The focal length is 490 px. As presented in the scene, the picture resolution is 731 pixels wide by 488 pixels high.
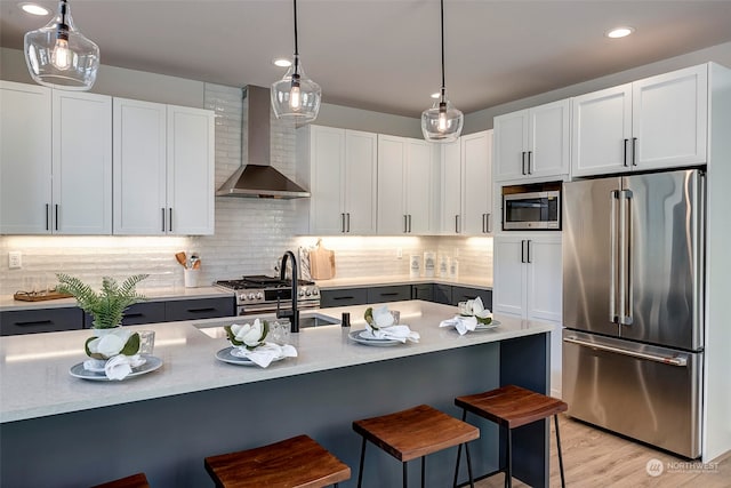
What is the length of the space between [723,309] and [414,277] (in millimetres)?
2942

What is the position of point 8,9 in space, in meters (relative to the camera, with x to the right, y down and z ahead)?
(-2.13, -1.40, 2.96)

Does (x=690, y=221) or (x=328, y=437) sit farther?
(x=690, y=221)

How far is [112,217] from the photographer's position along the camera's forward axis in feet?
12.2

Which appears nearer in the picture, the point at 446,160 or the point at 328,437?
the point at 328,437

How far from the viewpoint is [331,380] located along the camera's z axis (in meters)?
2.19

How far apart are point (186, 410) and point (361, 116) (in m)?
4.15

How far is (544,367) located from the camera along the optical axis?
8.39 feet

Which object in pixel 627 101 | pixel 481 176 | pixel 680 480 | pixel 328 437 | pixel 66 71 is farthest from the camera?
pixel 481 176

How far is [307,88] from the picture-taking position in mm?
2229

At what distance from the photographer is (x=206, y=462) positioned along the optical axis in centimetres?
167

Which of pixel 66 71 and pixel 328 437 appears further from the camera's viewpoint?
pixel 328 437

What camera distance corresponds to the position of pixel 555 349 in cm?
388

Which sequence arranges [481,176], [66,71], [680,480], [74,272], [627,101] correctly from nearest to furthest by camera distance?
[66,71] → [680,480] → [627,101] → [74,272] → [481,176]

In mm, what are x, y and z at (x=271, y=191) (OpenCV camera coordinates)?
(-819, -457, 4301)

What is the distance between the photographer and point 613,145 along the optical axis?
3.41m

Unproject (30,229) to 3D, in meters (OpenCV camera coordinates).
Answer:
(-2.31, -0.10, 3.41)

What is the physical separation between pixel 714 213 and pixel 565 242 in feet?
3.03

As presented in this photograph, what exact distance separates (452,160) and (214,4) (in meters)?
3.03

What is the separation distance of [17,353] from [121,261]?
236 cm

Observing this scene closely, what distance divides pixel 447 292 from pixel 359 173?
59.3 inches

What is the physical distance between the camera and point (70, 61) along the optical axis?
1738mm

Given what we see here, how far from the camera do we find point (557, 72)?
4.09m
